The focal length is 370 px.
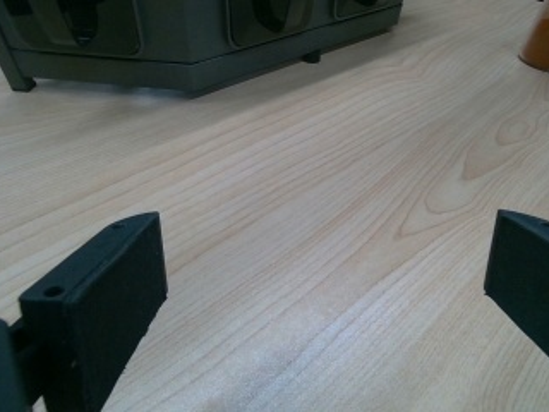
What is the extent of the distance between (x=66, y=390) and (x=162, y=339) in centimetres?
8.7

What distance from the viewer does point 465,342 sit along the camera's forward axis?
149 millimetres

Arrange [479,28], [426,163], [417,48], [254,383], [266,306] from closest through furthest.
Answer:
[254,383] → [266,306] → [426,163] → [417,48] → [479,28]

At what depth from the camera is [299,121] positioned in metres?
0.264

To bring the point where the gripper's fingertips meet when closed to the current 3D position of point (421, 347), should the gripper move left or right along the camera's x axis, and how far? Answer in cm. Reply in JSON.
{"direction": "right", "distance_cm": 4.5}

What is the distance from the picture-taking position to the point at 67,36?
22.7cm

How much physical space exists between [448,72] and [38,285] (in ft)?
1.173

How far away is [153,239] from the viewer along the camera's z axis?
89 millimetres

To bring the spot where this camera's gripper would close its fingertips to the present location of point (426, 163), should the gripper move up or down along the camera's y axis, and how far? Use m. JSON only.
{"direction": "up", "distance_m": 0.034}

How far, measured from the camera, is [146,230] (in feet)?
0.281

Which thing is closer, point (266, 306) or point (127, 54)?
point (266, 306)

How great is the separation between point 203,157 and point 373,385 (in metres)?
0.156

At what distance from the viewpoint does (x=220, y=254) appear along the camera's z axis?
0.177 meters

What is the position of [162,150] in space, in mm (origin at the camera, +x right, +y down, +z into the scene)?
(-70, -35, 234)

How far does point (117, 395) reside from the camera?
13.2 cm

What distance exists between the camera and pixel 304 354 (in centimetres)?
14.4

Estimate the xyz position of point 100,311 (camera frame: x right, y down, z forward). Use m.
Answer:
(-0.031, 0.019, 0.067)

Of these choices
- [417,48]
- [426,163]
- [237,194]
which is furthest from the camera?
[417,48]

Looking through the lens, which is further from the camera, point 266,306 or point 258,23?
point 258,23

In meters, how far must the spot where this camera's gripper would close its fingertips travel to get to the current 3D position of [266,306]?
0.059

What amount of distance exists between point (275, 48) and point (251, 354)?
0.237m

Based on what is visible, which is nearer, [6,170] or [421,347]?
[421,347]

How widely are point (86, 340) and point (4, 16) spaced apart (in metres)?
0.262

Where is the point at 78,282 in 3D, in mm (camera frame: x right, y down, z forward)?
(-34, 13, 65)

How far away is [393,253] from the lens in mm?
181

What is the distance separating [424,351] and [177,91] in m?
0.242

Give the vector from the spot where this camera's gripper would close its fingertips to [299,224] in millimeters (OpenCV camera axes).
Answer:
(0, 2, 80)
